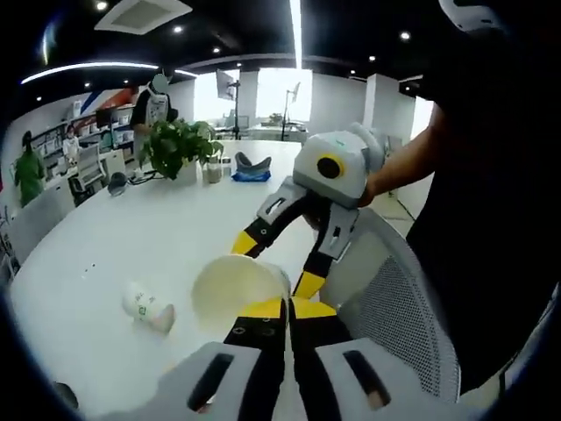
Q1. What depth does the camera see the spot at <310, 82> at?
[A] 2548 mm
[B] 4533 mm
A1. [B]

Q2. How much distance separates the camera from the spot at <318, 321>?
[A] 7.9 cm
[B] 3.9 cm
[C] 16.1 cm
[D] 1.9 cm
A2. [A]

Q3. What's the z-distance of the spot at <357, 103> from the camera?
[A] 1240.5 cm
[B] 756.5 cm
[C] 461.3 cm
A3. [C]

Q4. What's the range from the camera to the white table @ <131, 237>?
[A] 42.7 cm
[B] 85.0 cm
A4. [A]

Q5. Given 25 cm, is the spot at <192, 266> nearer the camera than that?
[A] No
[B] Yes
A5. [A]

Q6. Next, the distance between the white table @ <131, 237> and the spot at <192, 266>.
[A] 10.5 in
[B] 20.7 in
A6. [A]

